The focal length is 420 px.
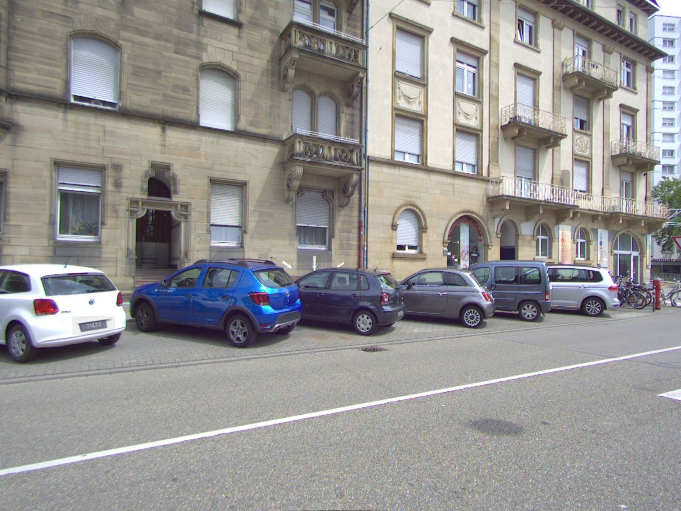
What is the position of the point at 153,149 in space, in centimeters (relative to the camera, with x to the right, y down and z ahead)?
(-574, -313, 1294)

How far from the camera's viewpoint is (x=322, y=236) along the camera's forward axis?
16766mm

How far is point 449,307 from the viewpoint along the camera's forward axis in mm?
11402

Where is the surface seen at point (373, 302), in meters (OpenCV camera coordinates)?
(0.75, 1.05, 9.62)

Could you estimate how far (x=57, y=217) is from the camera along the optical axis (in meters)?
12.6

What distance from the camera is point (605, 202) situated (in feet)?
82.4

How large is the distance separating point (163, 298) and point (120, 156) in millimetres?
5791

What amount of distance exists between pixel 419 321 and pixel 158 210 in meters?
10.4

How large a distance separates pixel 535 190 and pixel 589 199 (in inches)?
200

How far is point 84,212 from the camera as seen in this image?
498 inches

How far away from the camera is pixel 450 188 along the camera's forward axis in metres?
19.2

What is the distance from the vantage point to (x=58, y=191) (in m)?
12.5

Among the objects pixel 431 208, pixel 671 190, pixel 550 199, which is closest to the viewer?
pixel 431 208

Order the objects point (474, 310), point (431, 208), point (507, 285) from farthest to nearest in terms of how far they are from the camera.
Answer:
point (431, 208), point (507, 285), point (474, 310)

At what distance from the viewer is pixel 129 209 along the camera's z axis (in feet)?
41.7

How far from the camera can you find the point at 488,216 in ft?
67.0

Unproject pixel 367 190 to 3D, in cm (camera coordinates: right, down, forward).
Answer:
(110, -250, 1691)

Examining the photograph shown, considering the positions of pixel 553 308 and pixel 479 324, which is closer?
pixel 479 324

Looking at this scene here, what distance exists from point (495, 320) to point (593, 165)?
18.5 metres

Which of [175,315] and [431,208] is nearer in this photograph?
[175,315]

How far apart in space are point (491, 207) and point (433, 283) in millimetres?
10456

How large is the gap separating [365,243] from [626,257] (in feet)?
67.6

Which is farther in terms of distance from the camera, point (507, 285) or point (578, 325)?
point (507, 285)
